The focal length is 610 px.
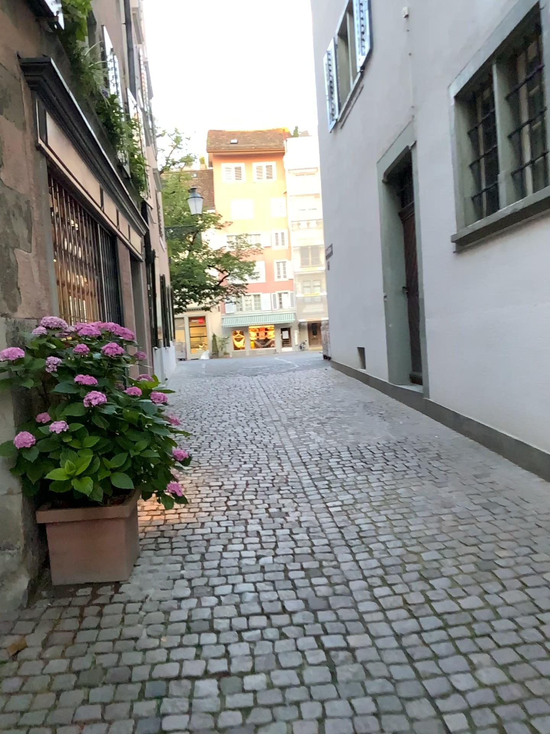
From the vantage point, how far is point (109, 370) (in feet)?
10.3

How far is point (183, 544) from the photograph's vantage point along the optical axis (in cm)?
347

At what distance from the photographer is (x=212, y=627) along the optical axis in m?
2.56

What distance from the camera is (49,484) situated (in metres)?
3.00

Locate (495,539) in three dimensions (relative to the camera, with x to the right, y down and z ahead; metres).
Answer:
(1.19, 0.96, 3.25)

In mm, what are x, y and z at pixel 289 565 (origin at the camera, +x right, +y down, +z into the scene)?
(80, 1064, 3150)

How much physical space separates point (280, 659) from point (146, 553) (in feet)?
4.17

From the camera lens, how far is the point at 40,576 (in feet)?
9.69

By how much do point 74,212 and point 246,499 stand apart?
92.4 inches

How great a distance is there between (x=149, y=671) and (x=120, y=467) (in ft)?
3.09

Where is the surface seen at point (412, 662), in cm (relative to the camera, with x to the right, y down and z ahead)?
(51, 112, 226)

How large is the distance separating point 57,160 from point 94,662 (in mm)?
2871

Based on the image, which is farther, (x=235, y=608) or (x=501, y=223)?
(x=501, y=223)

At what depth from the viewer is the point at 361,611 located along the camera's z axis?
265 centimetres

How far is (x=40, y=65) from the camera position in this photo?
331cm

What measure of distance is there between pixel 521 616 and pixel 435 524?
106 cm

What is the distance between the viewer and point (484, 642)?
2336 mm

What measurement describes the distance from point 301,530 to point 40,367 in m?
1.79

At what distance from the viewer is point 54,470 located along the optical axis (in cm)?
269
